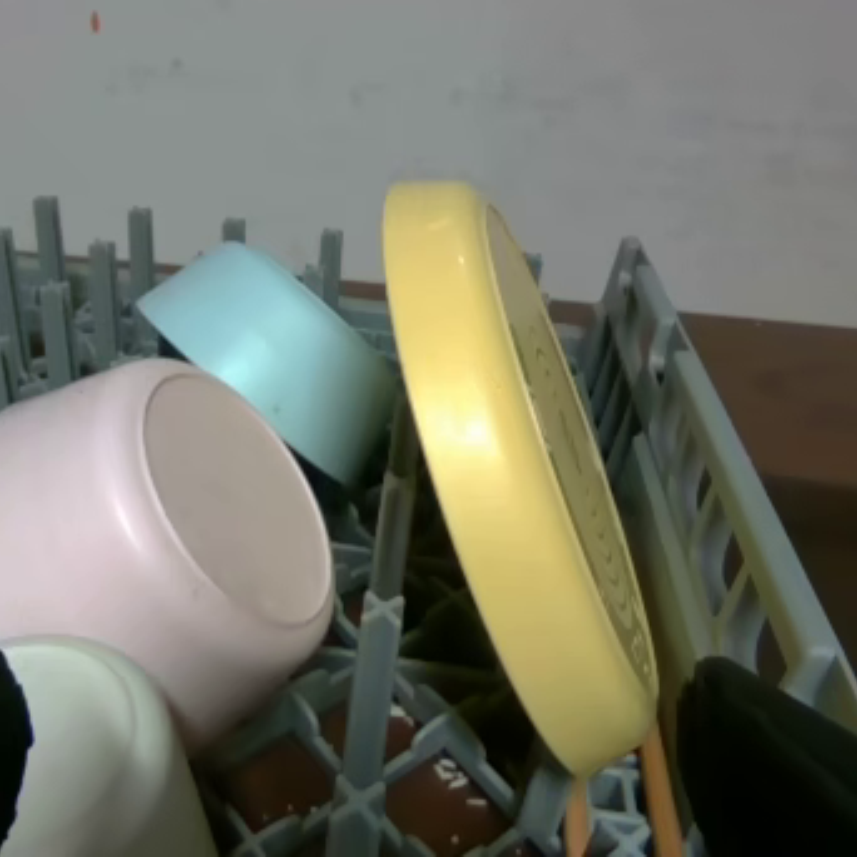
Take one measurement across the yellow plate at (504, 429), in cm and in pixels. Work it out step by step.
Actual span ≈ 15.3 cm
Edge pixels: (428, 184), (607, 763)
Span in pixels = √((607 − 428)² + (763 − 184)²) = 606 px
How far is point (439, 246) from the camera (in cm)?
19.9
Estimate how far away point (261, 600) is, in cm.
21.3
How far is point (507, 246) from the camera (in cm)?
25.1
